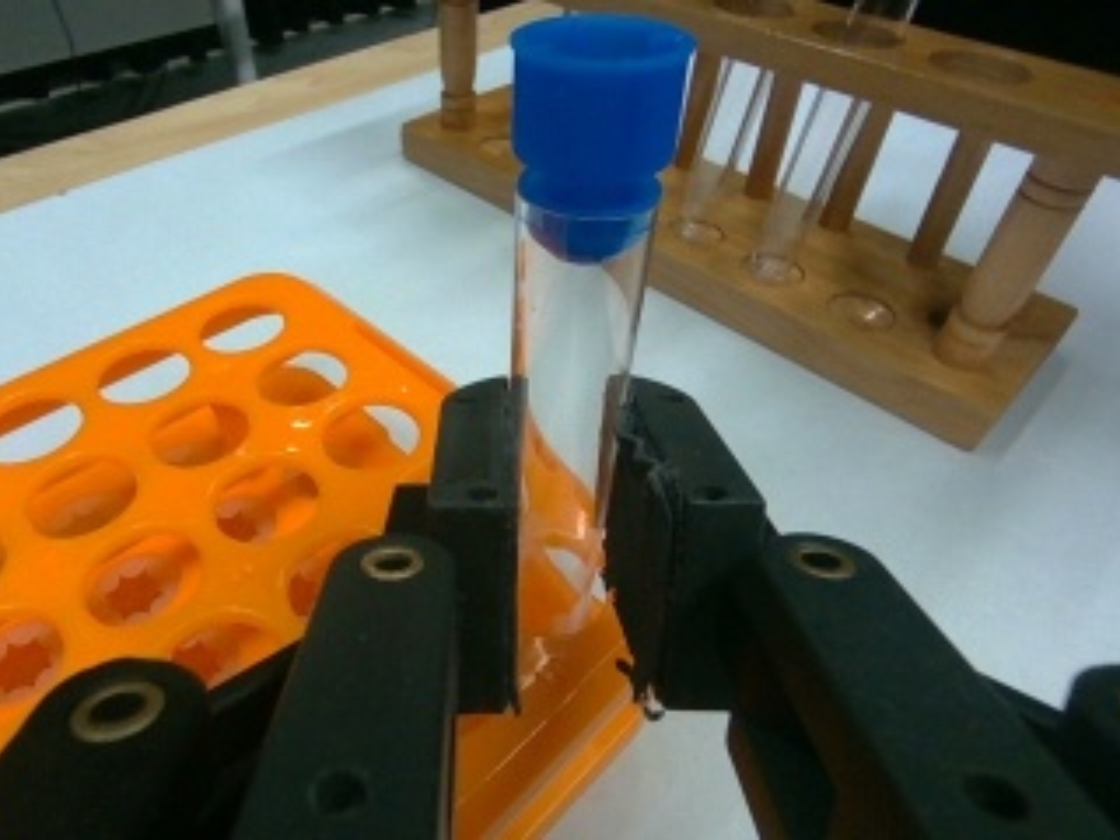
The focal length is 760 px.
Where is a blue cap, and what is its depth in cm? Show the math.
Location: (600, 61)
Opposite edges: (512, 117), (677, 117)
Size in pixels = 677 - 512 = 165 px
Physical size ~ 1.2 cm
Depth = focal length * physical size / size in pixels = 760 * 1.2 / 165 = 5.5 cm
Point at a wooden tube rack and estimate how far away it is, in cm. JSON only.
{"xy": [929, 330], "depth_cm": 21.8}
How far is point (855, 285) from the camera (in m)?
0.234
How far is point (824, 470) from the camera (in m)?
0.199
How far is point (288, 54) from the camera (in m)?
2.081
